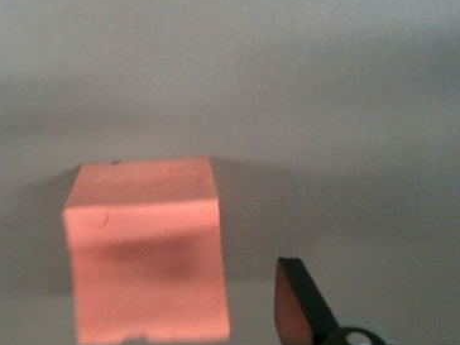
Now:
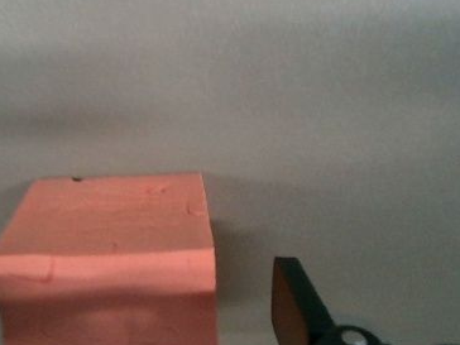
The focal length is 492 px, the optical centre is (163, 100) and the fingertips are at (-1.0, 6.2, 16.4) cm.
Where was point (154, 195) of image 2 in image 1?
[174, 171]
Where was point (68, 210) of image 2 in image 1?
[112, 182]
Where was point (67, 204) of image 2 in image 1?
[110, 178]
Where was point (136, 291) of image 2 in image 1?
[164, 232]
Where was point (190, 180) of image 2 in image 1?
[200, 160]
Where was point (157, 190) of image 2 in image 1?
[175, 168]
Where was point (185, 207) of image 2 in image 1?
[196, 179]
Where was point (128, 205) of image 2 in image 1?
[154, 178]
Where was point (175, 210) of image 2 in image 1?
[189, 180]
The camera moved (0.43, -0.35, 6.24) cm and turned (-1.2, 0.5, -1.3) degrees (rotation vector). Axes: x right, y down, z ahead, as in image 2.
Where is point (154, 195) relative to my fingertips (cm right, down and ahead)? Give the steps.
In image 1: (174, 171)
Lens distortion: small
Corrected for the turn = (174, 171) rotated by (1.2, -0.5, 1.3) degrees = (168, 161)
Shift in y = 161 − 195 = -34 px
Pixels from centre = 161 − 100 = 61 px
Depth = (focal length × move down − pixels from centre × move ahead) / shift = (492 × (-0.35) − 61 × 6.24) / (-34) = (-172.2 − 380.64) / (-34) = -552.84 / (-34) = 16.3 cm
Right of the camera = (x − centre x) × depth / focal length = (154 − 163) × 16.3 / 492 = -0.3 cm
Down from the camera = (y − centre y) × depth / focal length = (195 − 100) × 16.3 / 492 = 3.1 cm
Offset = (right, down, depth) − fingertips = (-0.3, 3.1, 16.3) − (-1.0, 6.2, 16.4) = (0.7, -3.1, -0.1) cm
Between the fingers? no
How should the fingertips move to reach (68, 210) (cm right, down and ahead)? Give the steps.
In image 1: (112, 182)
Lens distortion: small
Corrected for the turn = (112, 182) rotated by (1.2, -0.5, 1.3) degrees = (106, 170)
Shift in y = 170 − 210 = -40 px
Pixels from centre = 170 − 100 = 70 px
Depth = (focal length × move down − pixels from centre × move ahead) / shift = (492 × (-0.35) − 70 × 6.24) / (-40) = (-172.2 − 436.8) / (-40) = -609 / (-40) = 15.2 cm
Right of the camera = (x − centre x) × depth / focal length = (68 − 163) × 15.2 / 492 = -2.9 cm
Down from the camera = (y − centre y) × depth / focal length = (210 − 100) × 15.2 / 492 = 3.4 cm
Offset = (right, down, depth) − fingertips = (-2.9, 3.4, 15.2) − (-1.0, 6.2, 16.4) = (-1.9, -2.8, -1.2) cm
Between the fingers? no
